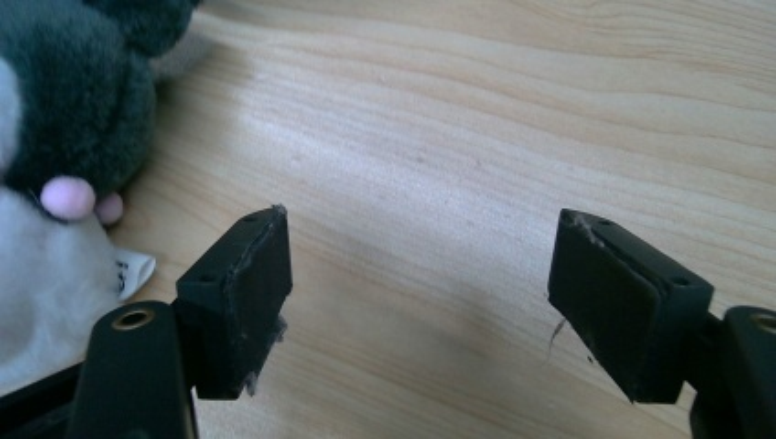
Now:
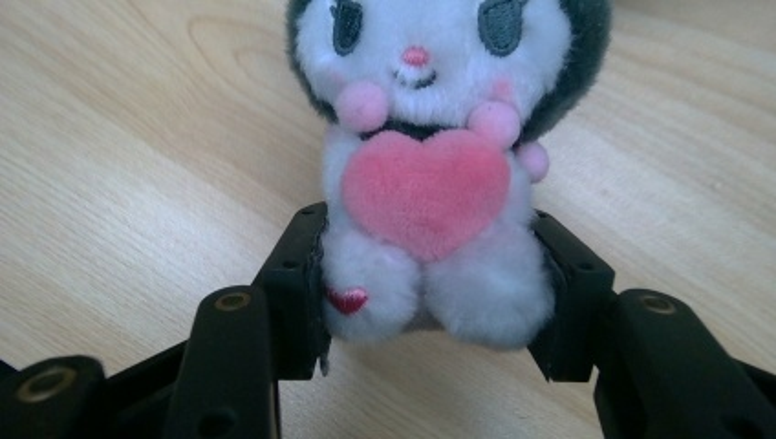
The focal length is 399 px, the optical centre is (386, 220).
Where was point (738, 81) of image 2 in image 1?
[425, 59]
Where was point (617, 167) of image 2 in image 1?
[313, 155]
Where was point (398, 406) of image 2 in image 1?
out of view
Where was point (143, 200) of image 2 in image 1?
out of view
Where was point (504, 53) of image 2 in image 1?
out of view
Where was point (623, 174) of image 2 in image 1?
[320, 161]
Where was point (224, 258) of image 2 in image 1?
out of view
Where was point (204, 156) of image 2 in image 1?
out of view
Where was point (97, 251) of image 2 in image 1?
out of view
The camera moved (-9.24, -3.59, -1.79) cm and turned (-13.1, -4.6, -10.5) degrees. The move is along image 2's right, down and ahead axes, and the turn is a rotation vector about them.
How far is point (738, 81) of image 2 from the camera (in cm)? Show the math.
Same point in image 1: (425, 59)
Lens distortion: small
Without the rotation = (425, 59) rotated by (13.1, 4.6, 10.5) degrees = (507, -48)
Parallax in x = 507 - 738 = -231 px
Pixels from centre = 507 - 386 = 121 px
Depth = (focal length × move right - pixels from centre × move ahead) / parallax = (399 × (-9.24) - 121 × (-1.79)) / (-231) = (-3686.76 - (-216.59)) / (-231) = -3470.17 / (-231) = 15.0 cm
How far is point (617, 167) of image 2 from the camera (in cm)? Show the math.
Same point in image 1: (313, 155)
Lens distortion: small
Without the rotation = (313, 155) rotated by (13.1, 4.6, 10.5) degrees = (364, 47)
Parallax in x = 364 - 617 = -253 px
Pixels from centre = 364 - 386 = -22 px
Depth = (focal length × move right - pixels from centre × move ahead) / parallax = (399 × (-9.24) - (-22) × (-1.79)) / (-253) = (-3686.76 - 39.38) / (-253) = -3726.14 / (-253) = 14.7 cm
